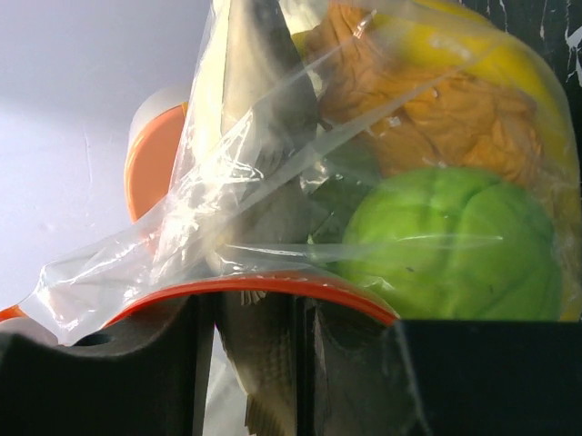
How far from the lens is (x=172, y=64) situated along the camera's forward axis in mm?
709

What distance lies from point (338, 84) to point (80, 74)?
26.75 inches

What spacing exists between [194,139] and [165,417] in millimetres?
86

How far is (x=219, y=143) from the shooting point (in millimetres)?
119

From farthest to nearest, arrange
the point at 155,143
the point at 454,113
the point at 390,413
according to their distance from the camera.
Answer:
the point at 155,143 > the point at 454,113 > the point at 390,413

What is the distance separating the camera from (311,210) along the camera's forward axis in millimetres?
128

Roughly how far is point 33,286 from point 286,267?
699mm

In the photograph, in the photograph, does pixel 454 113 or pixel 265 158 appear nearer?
pixel 265 158

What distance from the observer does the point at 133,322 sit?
0.08 meters

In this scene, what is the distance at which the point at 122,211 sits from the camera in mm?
692

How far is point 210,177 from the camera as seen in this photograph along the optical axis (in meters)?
0.12

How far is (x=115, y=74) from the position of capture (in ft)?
2.23

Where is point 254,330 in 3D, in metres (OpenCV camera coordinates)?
(-0.011, 0.034, 0.119)

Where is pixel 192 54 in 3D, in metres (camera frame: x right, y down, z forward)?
(-0.182, -0.300, 0.719)

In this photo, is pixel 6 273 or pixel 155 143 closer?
pixel 155 143

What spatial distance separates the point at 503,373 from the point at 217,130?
0.10m

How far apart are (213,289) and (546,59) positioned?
0.738ft

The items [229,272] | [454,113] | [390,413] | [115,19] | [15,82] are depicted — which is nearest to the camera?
[390,413]

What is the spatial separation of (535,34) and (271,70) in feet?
0.61

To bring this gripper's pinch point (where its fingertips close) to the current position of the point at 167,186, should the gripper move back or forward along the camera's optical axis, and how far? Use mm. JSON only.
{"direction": "forward", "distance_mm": 292}

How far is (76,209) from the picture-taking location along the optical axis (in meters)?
0.67

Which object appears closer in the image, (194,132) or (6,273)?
(194,132)

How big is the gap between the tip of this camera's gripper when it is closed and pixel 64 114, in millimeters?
661

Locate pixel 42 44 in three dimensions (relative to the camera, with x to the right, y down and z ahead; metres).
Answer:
(-0.418, -0.291, 0.643)

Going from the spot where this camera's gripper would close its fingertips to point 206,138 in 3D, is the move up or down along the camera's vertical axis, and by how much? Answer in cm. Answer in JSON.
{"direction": "up", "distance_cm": 4.3}

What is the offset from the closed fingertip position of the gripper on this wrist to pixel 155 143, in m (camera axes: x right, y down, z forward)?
(-0.132, -0.100, 0.272)

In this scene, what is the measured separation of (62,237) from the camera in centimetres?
66.3
